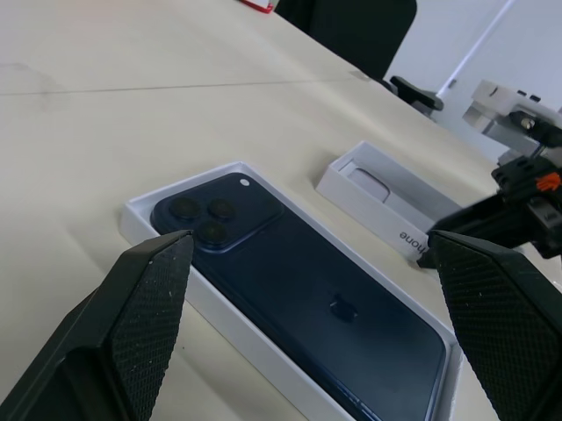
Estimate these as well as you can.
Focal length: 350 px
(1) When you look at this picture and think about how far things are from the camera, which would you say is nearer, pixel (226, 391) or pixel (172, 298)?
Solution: pixel (172, 298)
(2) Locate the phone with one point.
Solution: (299, 288)
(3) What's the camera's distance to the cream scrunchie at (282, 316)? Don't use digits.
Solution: not in the image
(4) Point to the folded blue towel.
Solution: no folded blue towel in this image
